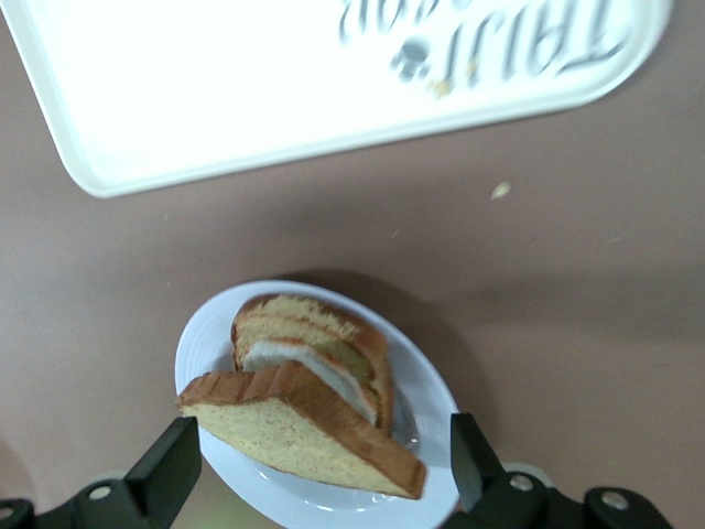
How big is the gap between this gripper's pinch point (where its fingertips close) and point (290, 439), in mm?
60

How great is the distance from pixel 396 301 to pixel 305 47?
158 mm

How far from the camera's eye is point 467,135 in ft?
0.740

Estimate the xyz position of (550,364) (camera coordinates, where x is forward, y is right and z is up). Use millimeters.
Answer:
(252, 116, -58)

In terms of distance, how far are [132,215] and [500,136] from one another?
270 mm

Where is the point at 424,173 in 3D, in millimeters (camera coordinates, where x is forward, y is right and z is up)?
(240, 39, 52)

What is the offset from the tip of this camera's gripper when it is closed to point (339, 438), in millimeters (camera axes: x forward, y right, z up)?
(33, 4, -20)

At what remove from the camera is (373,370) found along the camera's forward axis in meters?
0.237

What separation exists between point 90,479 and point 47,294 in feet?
0.747

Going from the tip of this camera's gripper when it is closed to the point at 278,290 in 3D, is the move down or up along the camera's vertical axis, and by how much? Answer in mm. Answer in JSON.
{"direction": "up", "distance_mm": 45}

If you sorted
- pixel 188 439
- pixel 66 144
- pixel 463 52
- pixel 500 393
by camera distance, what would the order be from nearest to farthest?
pixel 188 439 < pixel 463 52 < pixel 500 393 < pixel 66 144

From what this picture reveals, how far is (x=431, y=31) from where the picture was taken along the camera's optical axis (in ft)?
0.693

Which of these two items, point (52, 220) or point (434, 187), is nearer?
point (434, 187)

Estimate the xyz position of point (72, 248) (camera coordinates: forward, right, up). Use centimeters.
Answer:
(36.3, -24.3, 1.5)

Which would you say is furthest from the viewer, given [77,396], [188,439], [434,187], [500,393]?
[77,396]

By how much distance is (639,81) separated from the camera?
0.193 meters

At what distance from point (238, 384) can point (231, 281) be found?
113 mm

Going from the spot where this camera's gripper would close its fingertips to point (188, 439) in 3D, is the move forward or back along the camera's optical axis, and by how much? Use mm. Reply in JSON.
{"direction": "back", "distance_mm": 24}

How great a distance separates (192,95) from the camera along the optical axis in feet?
0.888

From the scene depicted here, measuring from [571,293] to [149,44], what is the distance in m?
0.298

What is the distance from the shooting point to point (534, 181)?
222 mm

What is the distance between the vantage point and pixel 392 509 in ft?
0.960

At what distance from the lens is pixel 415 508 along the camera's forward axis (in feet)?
0.923

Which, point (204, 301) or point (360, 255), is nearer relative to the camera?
point (360, 255)

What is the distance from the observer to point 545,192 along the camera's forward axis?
22.2 cm

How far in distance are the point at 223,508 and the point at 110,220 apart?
28.4cm

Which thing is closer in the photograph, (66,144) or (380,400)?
(380,400)
